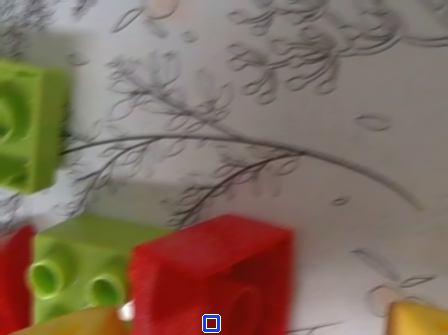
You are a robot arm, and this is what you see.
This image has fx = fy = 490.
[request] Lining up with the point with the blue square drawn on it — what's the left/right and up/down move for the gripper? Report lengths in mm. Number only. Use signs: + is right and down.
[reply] -9, -2
